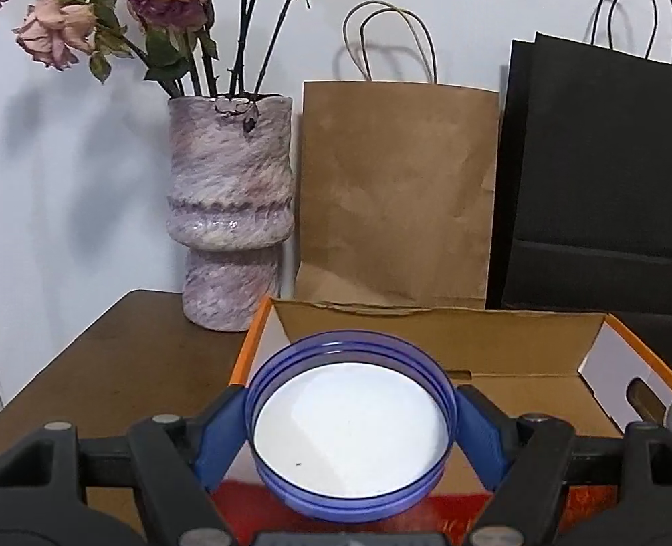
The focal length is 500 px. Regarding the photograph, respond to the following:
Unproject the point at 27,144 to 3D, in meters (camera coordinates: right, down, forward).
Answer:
(-0.440, -0.181, 0.596)

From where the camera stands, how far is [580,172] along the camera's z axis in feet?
1.42

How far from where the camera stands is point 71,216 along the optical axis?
2.047 feet

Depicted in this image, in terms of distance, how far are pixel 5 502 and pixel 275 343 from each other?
353mm

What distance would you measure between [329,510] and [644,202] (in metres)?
0.46

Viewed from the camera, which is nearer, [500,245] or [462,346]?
[462,346]

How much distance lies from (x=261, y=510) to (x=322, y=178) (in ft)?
1.21

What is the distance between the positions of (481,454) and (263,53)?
20.50 inches

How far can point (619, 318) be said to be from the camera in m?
0.47

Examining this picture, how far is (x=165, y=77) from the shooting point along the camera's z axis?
1.406 feet

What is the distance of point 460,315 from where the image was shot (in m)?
0.44

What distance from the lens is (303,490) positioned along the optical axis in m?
0.13

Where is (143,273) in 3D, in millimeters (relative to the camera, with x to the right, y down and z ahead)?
(-260, 0, 639)

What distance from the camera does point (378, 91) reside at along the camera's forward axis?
48.6cm

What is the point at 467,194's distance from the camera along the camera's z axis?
19.38 inches

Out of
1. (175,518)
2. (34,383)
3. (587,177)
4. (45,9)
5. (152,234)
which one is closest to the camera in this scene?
(175,518)

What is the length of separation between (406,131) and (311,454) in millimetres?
411

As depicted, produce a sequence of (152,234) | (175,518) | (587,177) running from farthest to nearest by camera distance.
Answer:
(152,234) > (587,177) > (175,518)

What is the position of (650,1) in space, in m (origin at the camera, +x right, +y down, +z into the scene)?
(0.378, -0.332, 0.451)

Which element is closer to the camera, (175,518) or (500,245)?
(175,518)

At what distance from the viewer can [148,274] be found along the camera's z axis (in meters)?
0.64

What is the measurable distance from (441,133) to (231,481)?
386 millimetres

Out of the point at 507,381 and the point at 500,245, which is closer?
the point at 507,381
